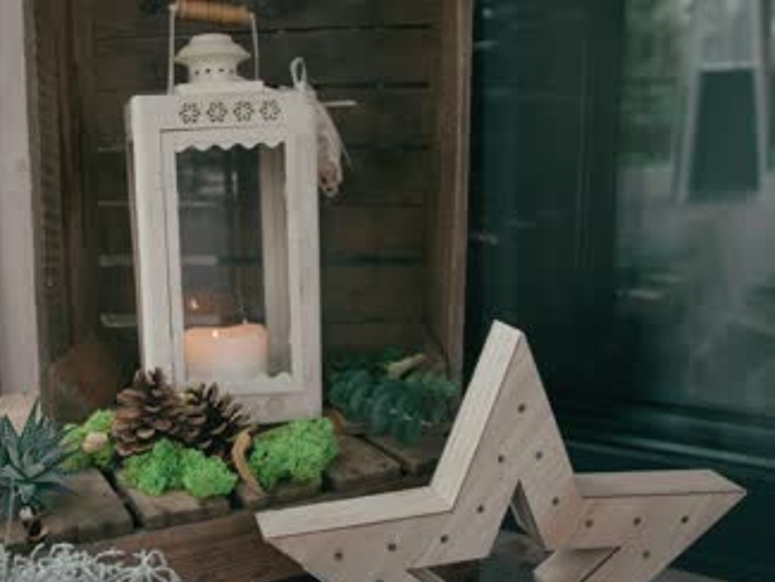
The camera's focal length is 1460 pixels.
How far is the green moss clump at (180, 471) from me, looking through this camera in m? -> Roughly 1.19 meters.
Among the lantern glass pane at (234, 263) and the white pillar candle at (225, 354), which one is larger lengthwise? -> The lantern glass pane wins.
For the lantern glass pane at (234, 263), is its width over 0.2 meters? -> No
What would the green moss clump at (180, 471) measure tip to tip in m? -> Roughly 0.09 meters.
